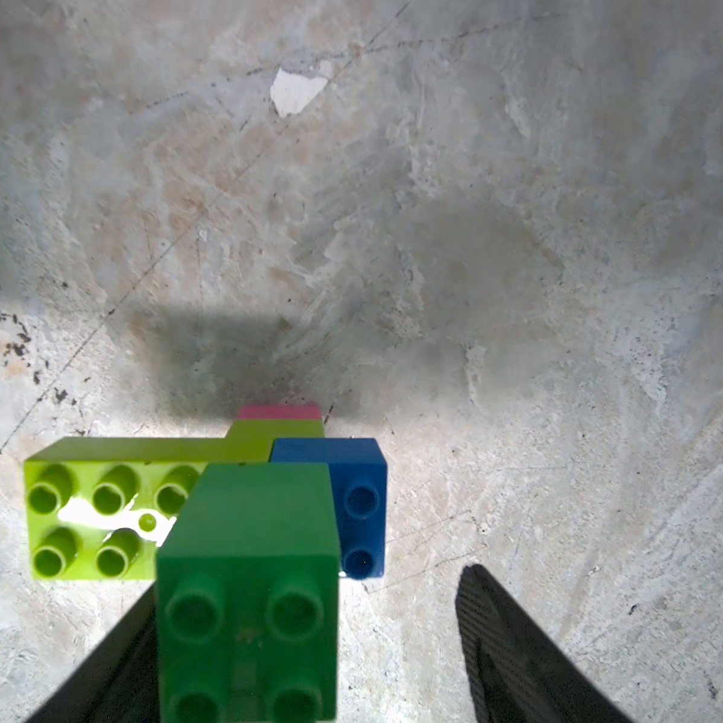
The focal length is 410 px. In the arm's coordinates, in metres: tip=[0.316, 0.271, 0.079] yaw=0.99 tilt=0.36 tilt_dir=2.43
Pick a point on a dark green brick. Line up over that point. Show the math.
Dark green brick: pixel (248, 595)
Going straight down, the gripper lands at: (317, 589)
Offset right in the image ≈ -0.012 m
Offset up in the image ≈ 0.017 m
Image right, in the arm's axes = (cos(yaw), sin(yaw)) = (cos(0.99), sin(0.99)) = (0.549, 0.836)
Image up, in the arm's axes = (-sin(yaw), cos(yaw)) = (-0.836, 0.549)
Move = offset right · image right + offset up · image up = -0.012 · (0.549, 0.836) + 0.017 · (-0.836, 0.549) = (-0.021, -0.001) m
New position = tip + move = (0.316, 0.271) + (-0.021, -0.001) = (0.295, 0.270) m
Distance to move = √((-0.021)² + (-0.001)²) = 0.021 m
Lined up before the move (within 0.02 m)? 0.021 ≥ 0.02, so no
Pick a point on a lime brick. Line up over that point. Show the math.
Lime brick: pixel (100, 500)
Going straight down, the gripper lands at: (317, 589)
Offset right in the image ≈ -0.056 m
Offset up in the image ≈ 0.013 m
Image right, in the arm's axes = (cos(yaw), sin(yaw)) = (cos(0.99), sin(0.99)) = (0.549, 0.836)
Image up, in the arm's axes = (-sin(yaw), cos(yaw)) = (-0.836, 0.549)
Move = offset right · image right + offset up · image up = -0.056 · (0.549, 0.836) + 0.013 · (-0.836, 0.549) = (-0.042, -0.040) m
New position = tip + move = (0.316, 0.271) + (-0.042, -0.040) = (0.274, 0.231) m
Distance to move = √((-0.042)² + (-0.040)²) = 0.058 m
Lined up before the move (within 0.02 m)? 0.058 ≥ 0.02, so no
